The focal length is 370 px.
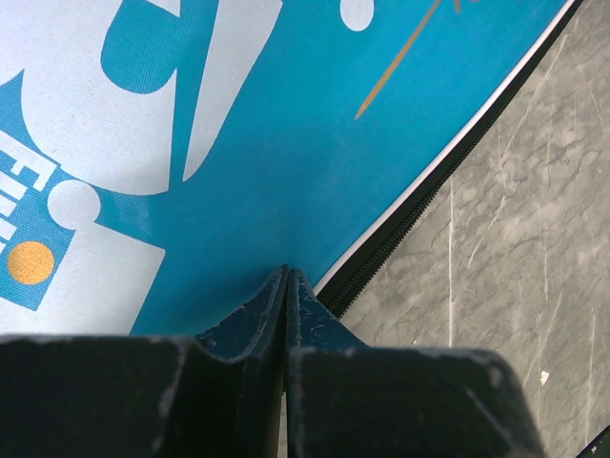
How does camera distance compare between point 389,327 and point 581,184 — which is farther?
point 581,184

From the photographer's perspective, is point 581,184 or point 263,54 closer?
point 263,54

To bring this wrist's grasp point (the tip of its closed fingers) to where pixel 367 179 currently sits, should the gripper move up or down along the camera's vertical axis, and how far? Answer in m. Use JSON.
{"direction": "up", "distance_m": 0.040}

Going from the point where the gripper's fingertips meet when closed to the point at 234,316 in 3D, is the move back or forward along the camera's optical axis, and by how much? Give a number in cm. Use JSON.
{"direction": "back", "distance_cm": 5.4}

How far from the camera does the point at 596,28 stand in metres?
0.228

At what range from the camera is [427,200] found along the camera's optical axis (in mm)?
181

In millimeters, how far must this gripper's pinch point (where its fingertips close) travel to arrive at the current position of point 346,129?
66

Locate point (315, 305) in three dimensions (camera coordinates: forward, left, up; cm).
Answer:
(10.2, -0.3, -2.0)

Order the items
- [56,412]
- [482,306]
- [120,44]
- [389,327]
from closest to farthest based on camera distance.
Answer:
[56,412] → [120,44] → [389,327] → [482,306]

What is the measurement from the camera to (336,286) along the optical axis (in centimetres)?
16.3

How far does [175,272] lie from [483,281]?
16.4cm

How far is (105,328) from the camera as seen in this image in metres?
0.134

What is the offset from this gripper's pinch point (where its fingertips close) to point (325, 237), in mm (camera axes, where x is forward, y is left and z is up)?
(8, -15, 15)

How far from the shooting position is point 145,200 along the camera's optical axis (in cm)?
13.6

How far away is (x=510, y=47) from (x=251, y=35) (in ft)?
0.430

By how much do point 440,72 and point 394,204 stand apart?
65 mm

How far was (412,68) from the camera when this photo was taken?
6.51 inches

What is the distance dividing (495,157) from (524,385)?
0.140 m

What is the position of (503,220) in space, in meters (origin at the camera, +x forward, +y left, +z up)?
(0.210, -0.113, 0.006)

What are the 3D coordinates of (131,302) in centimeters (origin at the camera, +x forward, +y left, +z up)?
(13.6, 6.3, -2.6)

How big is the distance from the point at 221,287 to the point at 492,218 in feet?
0.501

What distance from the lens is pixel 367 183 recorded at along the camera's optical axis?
0.162m

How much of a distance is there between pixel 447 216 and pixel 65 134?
172 millimetres

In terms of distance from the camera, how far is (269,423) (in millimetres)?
69

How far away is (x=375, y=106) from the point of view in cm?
16.1

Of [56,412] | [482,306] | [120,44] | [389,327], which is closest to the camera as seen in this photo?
[56,412]
